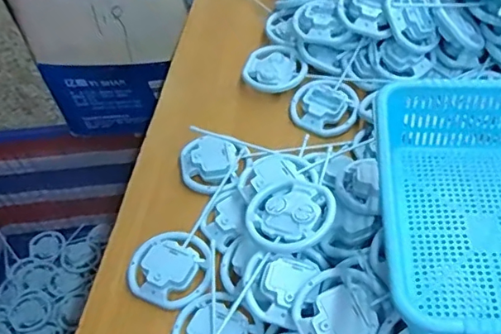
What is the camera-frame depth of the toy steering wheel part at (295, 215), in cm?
60.1
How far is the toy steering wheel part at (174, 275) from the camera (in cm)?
64.1
